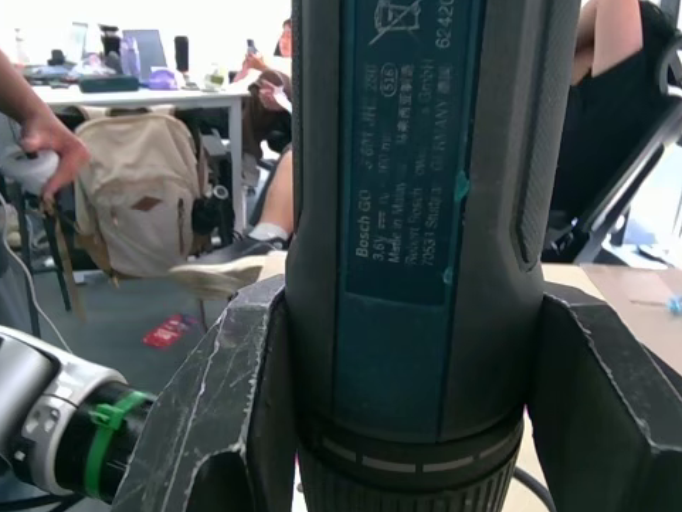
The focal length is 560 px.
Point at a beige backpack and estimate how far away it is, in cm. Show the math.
Pixel: (142, 212)
Endpoints: (140, 114), (140, 277)
Span in the image = 277 - 114 = 163 px
Physical span: about 38.6 cm
Distance from the camera = focal length * physical span / span in the image = 560 * 38.6 / 163 = 132.6 cm
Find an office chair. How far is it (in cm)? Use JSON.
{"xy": [674, 105], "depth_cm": 111.3}
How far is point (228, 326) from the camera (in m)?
0.074
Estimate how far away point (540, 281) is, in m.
0.077
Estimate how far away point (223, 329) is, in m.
0.074
